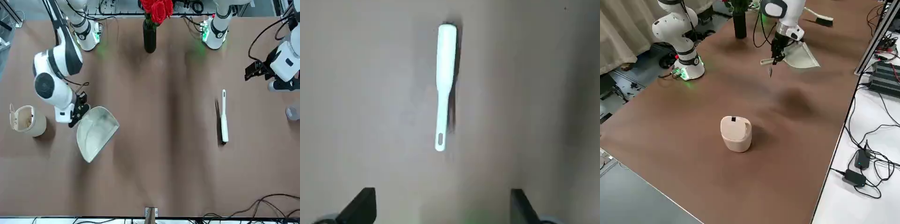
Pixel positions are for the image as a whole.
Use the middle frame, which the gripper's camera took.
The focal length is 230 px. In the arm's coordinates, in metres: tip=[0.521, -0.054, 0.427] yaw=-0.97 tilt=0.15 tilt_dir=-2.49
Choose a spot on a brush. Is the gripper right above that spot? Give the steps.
Brush: pixel (443, 86)
Going straight down, the gripper lands at: (454, 92)
Gap right in the image ≈ -0.024 m
Gap up in the image ≈ 0.022 m
Image right, in the arm's axes = (cos(yaw), sin(yaw)) = (cos(-0.97), sin(-0.97)) = (0.565, -0.825)
Image up, in the arm's axes = (-sin(yaw), cos(yaw)) = (0.825, 0.565)
Move = gap right × image right + gap up × image up = -0.024 × (0.565, -0.825) + 0.022 × (0.825, 0.565) = (0.005, 0.032) m
New position = tip + move = (0.521, -0.054) + (0.005, 0.032) = (0.526, -0.022) m
Length of the move = √(0.005² + 0.032²) = 0.032 m
Lined up (within 0.02 m)? 0.032 ≥ 0.02, so no
